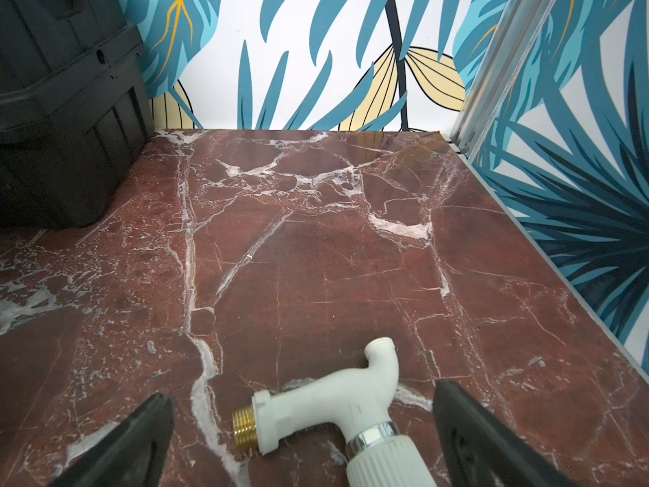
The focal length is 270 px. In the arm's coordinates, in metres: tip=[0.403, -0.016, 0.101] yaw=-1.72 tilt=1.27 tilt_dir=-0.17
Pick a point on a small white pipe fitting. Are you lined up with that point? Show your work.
Small white pipe fitting: pixel (323, 413)
Going straight down, the gripper lands at: (295, 452)
Offset right in the image ≈ 0.015 m
Offset up in the image ≈ 0.013 m
Image right, in the arm's axes = (cos(yaw), sin(yaw)) = (cos(-1.72), sin(-1.72)) = (-0.149, -0.989)
Image up, in the arm's axes = (-sin(yaw), cos(yaw)) = (0.989, -0.149)
Move = offset right × image right + offset up × image up = 0.015 × (-0.149, -0.989) + 0.013 × (0.989, -0.149) = (0.011, -0.017) m
Target = tip + move = (0.403, -0.016) + (0.011, -0.017) = (0.414, -0.033) m
Distance to move = √(0.011² + (-0.017)²) = 0.02025 m
Lined up (within 0.02 m)? 0.02025 ≥ 0.02, so no
